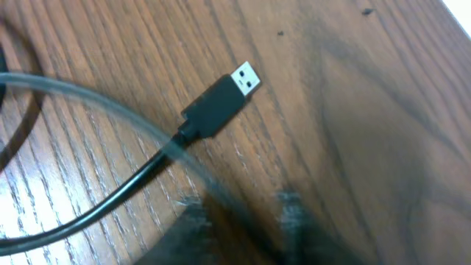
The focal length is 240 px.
(1) What gripper opening do I need for the USB plug located at 208,113? Write numbers in words.
Solution: Seventeen millimetres
